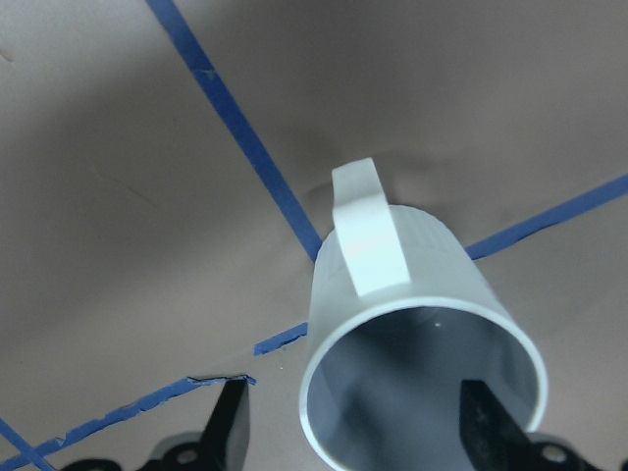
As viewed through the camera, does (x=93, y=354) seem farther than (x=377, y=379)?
Yes

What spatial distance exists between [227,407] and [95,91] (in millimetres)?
157

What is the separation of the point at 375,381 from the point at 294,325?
0.203 ft

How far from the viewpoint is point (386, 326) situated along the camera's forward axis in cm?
24.1

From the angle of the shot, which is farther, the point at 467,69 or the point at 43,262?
the point at 43,262

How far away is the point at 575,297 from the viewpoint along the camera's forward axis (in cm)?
24.6

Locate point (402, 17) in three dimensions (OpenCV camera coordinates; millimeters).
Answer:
(36, -93, 192)

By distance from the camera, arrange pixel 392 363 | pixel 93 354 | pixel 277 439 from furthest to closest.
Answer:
pixel 277 439 > pixel 93 354 > pixel 392 363

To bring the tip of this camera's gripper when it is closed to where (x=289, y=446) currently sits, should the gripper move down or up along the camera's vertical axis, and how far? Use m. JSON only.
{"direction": "down", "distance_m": 0.078}

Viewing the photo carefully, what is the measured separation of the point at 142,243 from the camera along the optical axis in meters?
0.237

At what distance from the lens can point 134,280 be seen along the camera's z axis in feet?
0.808

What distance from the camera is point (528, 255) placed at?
23.6 centimetres

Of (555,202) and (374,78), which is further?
(555,202)

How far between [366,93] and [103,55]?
0.386 ft

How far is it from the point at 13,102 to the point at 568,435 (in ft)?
1.184

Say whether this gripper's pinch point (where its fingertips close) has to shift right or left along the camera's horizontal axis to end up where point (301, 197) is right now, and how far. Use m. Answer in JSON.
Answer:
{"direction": "left", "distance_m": 0.020}

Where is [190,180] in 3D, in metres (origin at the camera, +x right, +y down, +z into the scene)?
(-0.062, -0.028, 0.223)

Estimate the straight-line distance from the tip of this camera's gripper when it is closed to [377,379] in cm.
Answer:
5.6

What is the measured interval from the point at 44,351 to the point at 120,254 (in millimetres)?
85

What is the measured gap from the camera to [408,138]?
0.213m

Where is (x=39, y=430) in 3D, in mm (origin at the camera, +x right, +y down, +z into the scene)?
(-179, 125, 292)

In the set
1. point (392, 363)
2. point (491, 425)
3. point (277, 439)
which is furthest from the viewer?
point (277, 439)

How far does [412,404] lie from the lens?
199 millimetres

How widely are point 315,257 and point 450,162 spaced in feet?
0.270

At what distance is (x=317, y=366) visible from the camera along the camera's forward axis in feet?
0.497

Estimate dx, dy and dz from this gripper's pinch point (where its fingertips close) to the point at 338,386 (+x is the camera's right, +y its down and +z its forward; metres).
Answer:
(-0.003, 0.007, 0.035)

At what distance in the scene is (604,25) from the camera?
0.192 meters
